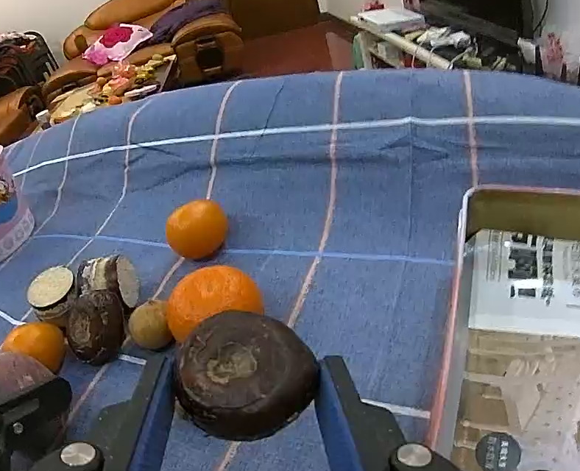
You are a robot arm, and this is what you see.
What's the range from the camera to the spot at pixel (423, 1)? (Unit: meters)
Close to 1.829 meters.
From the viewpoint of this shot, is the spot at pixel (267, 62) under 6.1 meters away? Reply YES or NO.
YES
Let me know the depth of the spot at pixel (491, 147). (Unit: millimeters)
Looks like 250 millimeters.
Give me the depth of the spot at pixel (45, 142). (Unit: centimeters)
Its depth is about 44.2 centimeters.
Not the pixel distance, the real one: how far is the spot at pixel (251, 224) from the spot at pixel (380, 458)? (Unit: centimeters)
Best guess: 23.0 centimeters.
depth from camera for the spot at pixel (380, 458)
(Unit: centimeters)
About 7.6 centimeters.
